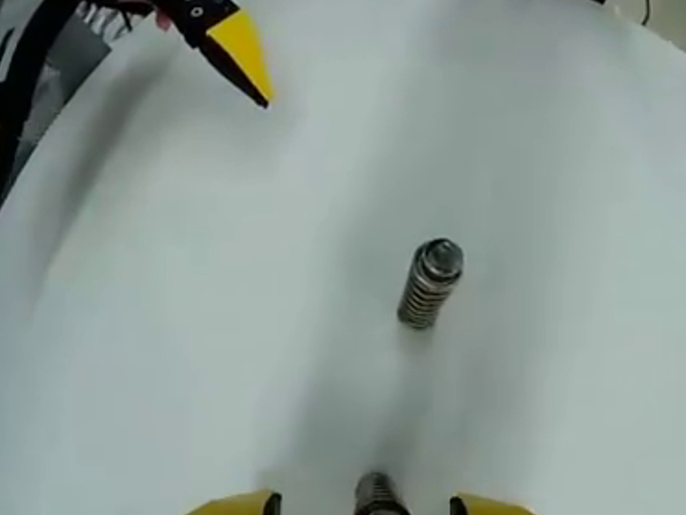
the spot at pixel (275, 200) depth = 19.0 cm.
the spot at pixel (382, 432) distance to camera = 14.3 cm.
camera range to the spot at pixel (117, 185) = 20.3 cm.
